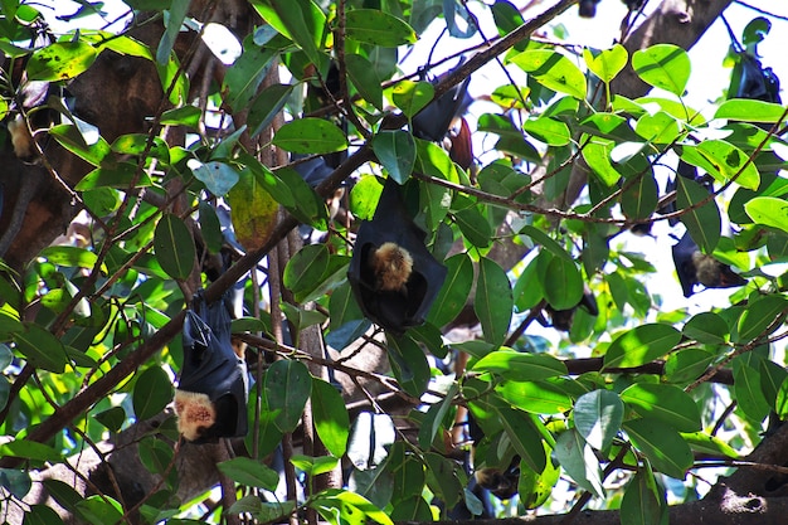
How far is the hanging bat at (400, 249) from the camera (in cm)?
677.7
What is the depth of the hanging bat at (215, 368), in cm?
687.7
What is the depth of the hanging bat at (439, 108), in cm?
684.0
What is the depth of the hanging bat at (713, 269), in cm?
736.1
